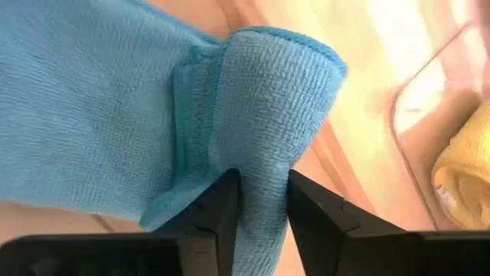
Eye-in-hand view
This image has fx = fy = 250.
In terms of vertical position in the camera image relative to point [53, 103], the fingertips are further down.
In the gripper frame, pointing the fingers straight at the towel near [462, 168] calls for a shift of 0.159 m right and 0.035 m down.
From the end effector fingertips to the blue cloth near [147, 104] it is 0.067 m.
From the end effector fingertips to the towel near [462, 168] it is 0.180 m.
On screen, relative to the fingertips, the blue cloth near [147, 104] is higher.
